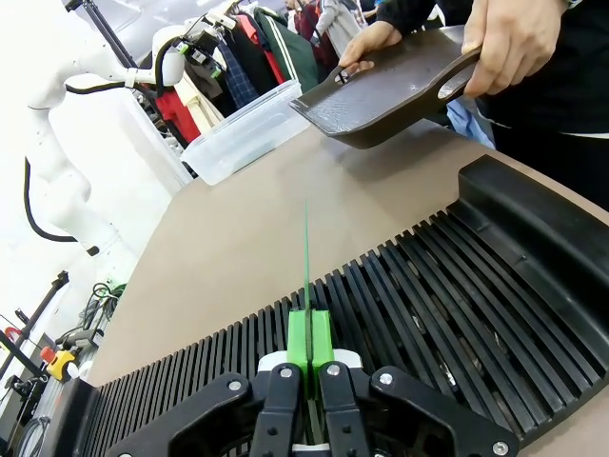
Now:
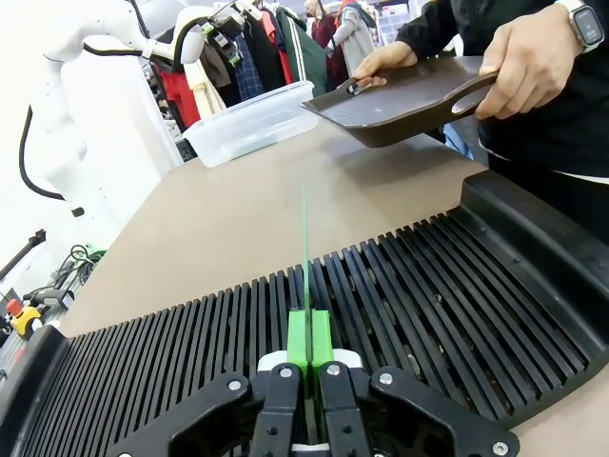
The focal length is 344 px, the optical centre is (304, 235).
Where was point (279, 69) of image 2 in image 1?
[267, 69]
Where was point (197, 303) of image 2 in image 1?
[209, 340]
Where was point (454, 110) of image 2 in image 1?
[440, 96]
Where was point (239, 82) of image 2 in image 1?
[231, 89]
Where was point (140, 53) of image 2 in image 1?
[123, 84]
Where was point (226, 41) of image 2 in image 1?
[204, 56]
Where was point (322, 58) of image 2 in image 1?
[308, 50]
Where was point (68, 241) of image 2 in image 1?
[89, 278]
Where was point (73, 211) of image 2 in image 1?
[88, 251]
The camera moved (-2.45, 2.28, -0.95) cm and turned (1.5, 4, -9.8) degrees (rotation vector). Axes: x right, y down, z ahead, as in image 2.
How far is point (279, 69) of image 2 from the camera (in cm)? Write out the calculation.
In image 1: (267, 69)
Lens distortion: too large to triangulate
Depth ~ 173.3 cm
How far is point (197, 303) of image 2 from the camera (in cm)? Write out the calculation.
In image 1: (209, 340)
Lens distortion: too large to triangulate
Depth ~ 28.1 cm
